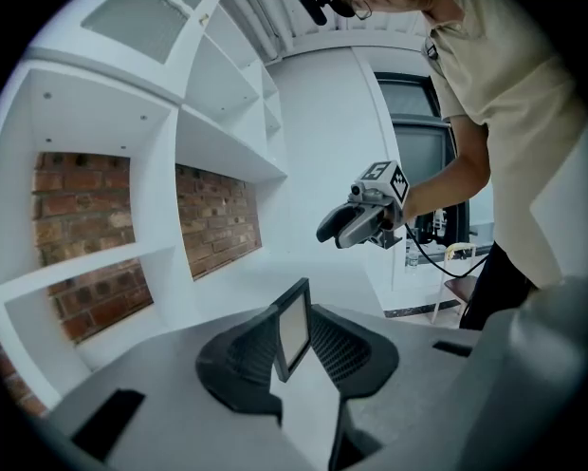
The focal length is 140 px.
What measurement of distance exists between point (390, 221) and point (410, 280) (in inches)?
50.30

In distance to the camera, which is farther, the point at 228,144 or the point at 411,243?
the point at 411,243

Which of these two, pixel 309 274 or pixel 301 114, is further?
pixel 301 114

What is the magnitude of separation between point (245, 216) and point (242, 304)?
2.059ft

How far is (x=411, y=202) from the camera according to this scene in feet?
0.773

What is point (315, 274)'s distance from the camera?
607 mm

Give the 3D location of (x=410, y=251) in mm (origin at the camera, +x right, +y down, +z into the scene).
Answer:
(1029, 138, 1065)

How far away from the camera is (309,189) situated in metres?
1.024

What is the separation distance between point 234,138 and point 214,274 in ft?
1.645

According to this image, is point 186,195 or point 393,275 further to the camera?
point 393,275

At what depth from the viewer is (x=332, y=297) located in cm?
42.1

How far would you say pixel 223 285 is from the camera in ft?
1.834

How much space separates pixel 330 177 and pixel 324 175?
1.81 inches

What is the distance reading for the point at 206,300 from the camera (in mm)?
452

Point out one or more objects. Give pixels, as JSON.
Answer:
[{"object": "chair", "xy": [458, 280]}]

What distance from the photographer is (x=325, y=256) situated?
2.904 feet

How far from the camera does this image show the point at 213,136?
1.023ft

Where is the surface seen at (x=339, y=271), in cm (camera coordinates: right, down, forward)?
(20.7, 16.0, 61.8)
